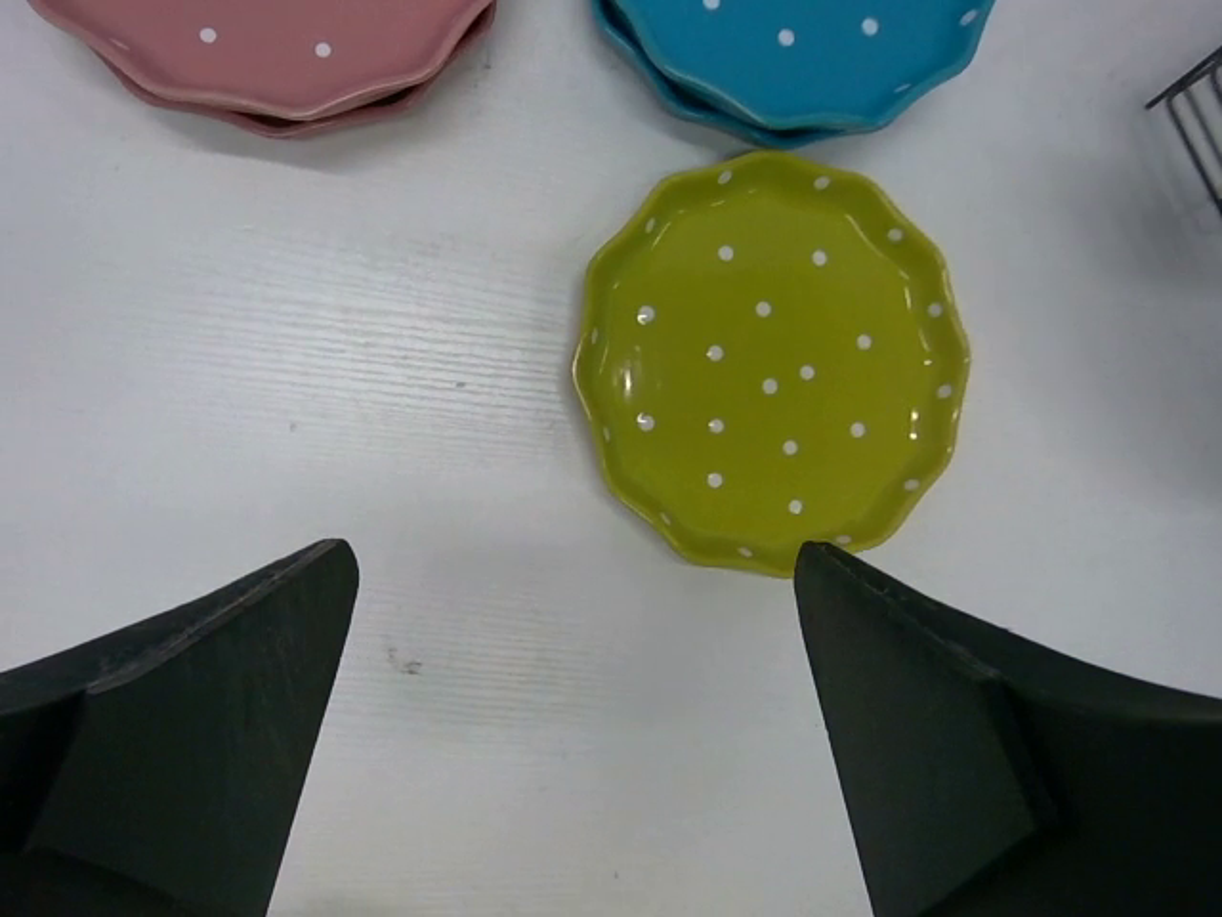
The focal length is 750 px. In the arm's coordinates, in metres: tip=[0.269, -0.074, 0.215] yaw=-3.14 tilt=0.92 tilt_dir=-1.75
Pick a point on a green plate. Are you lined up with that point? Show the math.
Green plate: at (770, 363)
Going straight down, the gripper lands at: (491, 512)
Offset right in the picture ≈ 0.129 m
Offset up in the picture ≈ 0.071 m
Picture right, in the arm's axes = (cos(yaw), sin(yaw)) = (cos(-3.14), sin(-3.14)) = (-1.000, -0.002)
Picture up, in the arm's axes = (-sin(yaw), cos(yaw)) = (0.002, -1.000)
Move = offset right × picture right + offset up × picture up = 0.129 × (-1.000, -0.002) + 0.071 × (0.002, -1.000) = (-0.129, -0.071) m
New position = tip + move = (0.269, -0.074) + (-0.129, -0.071) = (0.140, -0.145) m
Distance to move = √((-0.129)² + (-0.071)²) = 0.147 m
Lined up (within 0.02 m)? 0.147 ≥ 0.02, so no
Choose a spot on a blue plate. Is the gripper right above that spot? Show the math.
Blue plate: at (783, 65)
Going straight down, the gripper lands at: (491, 512)
Offset right in the picture ≈ 0.122 m
Offset up in the picture ≈ 0.199 m
Picture right, in the arm's axes = (cos(yaw), sin(yaw)) = (cos(-3.14), sin(-3.14)) = (-1.000, -0.002)
Picture up, in the arm's axes = (-sin(yaw), cos(yaw)) = (0.002, -1.000)
Move = offset right × picture right + offset up × picture up = 0.122 × (-1.000, -0.002) + 0.199 × (0.002, -1.000) = (-0.122, -0.199) m
New position = tip + move = (0.269, -0.074) + (-0.122, -0.199) = (0.147, -0.273) m
Distance to move = √((-0.122)² + (-0.199)²) = 0.233 m
Lined up (within 0.02 m)? 0.233 ≥ 0.02, so no
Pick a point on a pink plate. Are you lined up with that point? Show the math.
Pink plate: at (281, 58)
Going straight down, the gripper lands at: (491, 512)
Offset right in the picture ≈ -0.086 m
Offset up in the picture ≈ 0.178 m
Picture right, in the arm's axes = (cos(yaw), sin(yaw)) = (cos(-3.14), sin(-3.14)) = (-1.000, -0.002)
Picture up, in the arm's axes = (-sin(yaw), cos(yaw)) = (0.002, -1.000)
Move = offset right × picture right + offset up × picture up = -0.086 × (-1.000, -0.002) + 0.178 × (0.002, -1.000) = (0.086, -0.178) m
New position = tip + move = (0.269, -0.074) + (0.086, -0.178) = (0.355, -0.252) m
Distance to move = √(0.086² + (-0.178)²) = 0.198 m
Lined up (within 0.02 m)? 0.198 ≥ 0.02, so no
